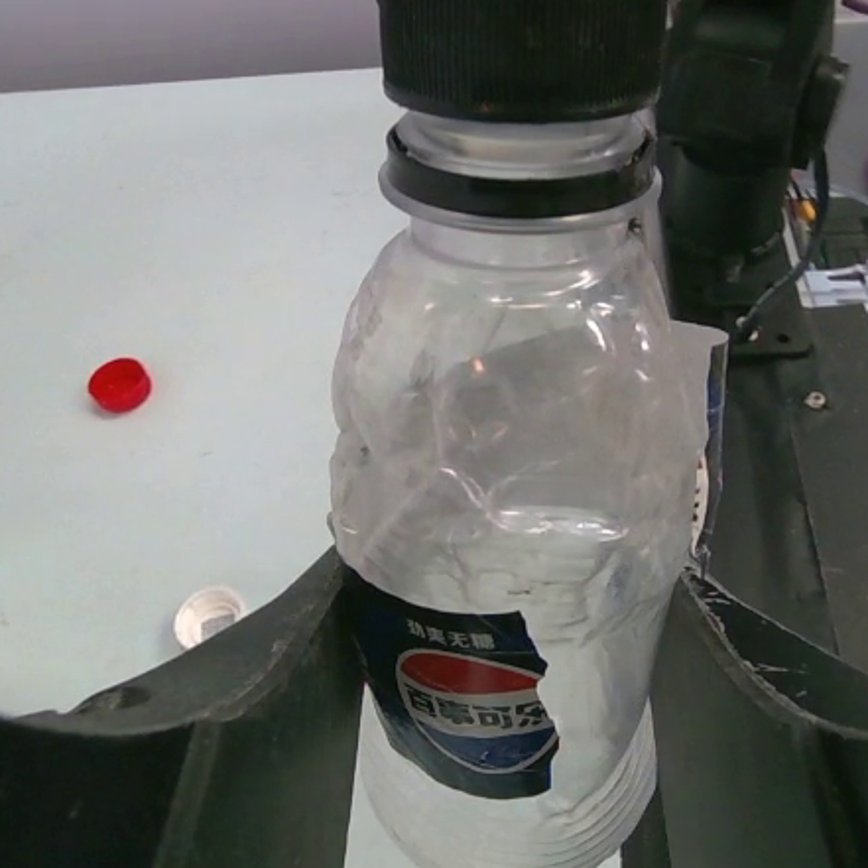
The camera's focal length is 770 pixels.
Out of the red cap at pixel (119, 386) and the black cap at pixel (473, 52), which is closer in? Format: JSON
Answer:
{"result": "black cap"}
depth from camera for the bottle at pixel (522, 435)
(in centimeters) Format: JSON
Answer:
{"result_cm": 9.3}
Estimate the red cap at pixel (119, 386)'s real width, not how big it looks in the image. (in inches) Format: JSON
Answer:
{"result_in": 1.2}
